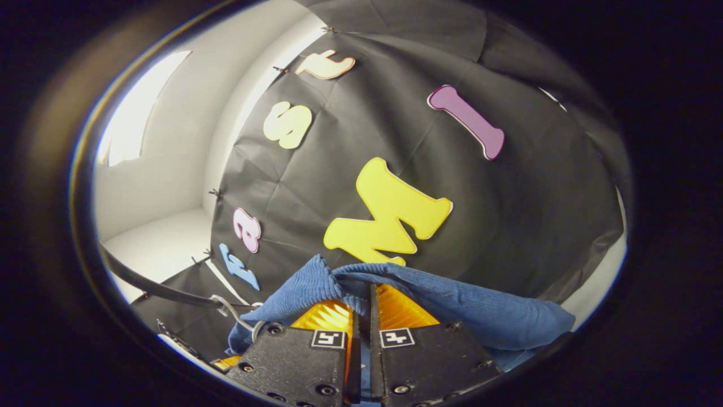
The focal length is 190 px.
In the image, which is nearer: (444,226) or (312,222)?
(444,226)

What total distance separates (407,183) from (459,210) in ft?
0.557

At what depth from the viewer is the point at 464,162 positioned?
0.432 m

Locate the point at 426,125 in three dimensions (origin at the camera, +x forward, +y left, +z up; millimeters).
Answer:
(447, -181, 267)

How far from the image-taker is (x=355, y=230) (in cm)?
53.1

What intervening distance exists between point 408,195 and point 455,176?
0.481 ft

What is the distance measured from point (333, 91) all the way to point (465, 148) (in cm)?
49.9

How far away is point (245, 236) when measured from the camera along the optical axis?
70.4 centimetres

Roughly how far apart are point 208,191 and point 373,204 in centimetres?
96.3

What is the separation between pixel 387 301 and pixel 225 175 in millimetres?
990

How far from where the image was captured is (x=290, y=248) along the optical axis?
0.624m

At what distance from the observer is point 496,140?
0.394 metres

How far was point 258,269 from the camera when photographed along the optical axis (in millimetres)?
704

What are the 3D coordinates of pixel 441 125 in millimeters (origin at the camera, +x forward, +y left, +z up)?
(434, -226, 268)

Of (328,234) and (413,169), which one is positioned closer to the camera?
(413,169)

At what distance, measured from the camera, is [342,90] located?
50.9cm

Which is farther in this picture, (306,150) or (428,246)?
(306,150)

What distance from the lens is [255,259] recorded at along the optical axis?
0.701 meters

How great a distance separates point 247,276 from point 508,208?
1.170m

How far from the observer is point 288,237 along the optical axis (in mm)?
620

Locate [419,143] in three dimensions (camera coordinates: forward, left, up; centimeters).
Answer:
(46.1, -15.8, 20.4)
